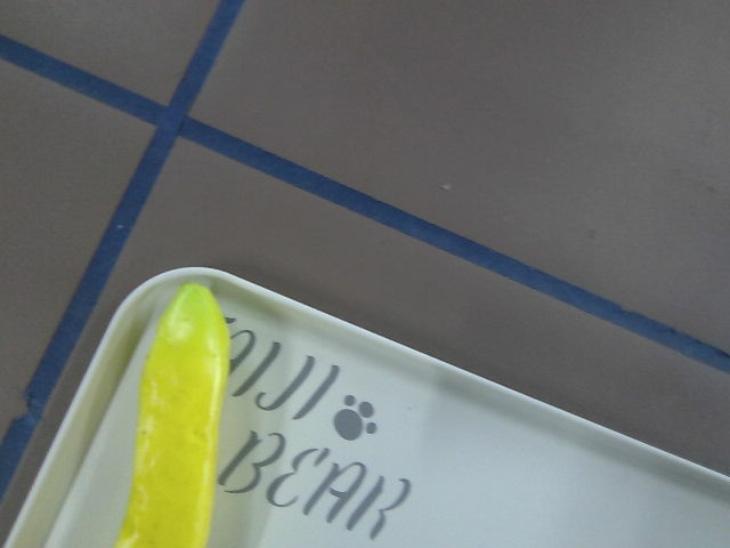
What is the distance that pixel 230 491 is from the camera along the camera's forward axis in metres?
0.23

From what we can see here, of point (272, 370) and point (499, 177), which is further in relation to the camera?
point (499, 177)

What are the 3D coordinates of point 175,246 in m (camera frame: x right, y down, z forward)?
(-0.084, -0.014, 0.234)

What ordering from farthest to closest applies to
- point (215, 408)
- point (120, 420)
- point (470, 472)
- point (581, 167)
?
point (581, 167)
point (470, 472)
point (120, 420)
point (215, 408)

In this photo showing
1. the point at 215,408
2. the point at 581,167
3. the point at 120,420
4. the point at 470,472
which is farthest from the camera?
the point at 581,167

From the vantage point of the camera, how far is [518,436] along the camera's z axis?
0.25 m

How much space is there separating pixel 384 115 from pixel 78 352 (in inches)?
6.78

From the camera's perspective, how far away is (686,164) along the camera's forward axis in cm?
27.4

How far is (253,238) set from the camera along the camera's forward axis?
23.9 cm

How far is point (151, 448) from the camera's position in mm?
195

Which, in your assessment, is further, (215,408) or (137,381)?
(137,381)

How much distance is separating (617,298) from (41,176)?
0.27 m

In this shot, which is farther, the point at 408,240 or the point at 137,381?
the point at 408,240

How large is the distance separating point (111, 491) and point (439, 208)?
18.9 cm

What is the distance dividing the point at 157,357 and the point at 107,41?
14.5 centimetres

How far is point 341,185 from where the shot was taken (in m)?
0.25

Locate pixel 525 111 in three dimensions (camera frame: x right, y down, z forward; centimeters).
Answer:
(7.9, -8.2, 26.3)

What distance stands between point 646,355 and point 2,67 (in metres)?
0.33

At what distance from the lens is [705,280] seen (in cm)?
27.1

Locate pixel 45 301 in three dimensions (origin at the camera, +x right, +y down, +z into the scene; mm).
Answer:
(-136, 11, 224)

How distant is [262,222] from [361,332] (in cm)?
6.7

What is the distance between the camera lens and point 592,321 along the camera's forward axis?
26.0 centimetres

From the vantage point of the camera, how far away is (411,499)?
0.24 m
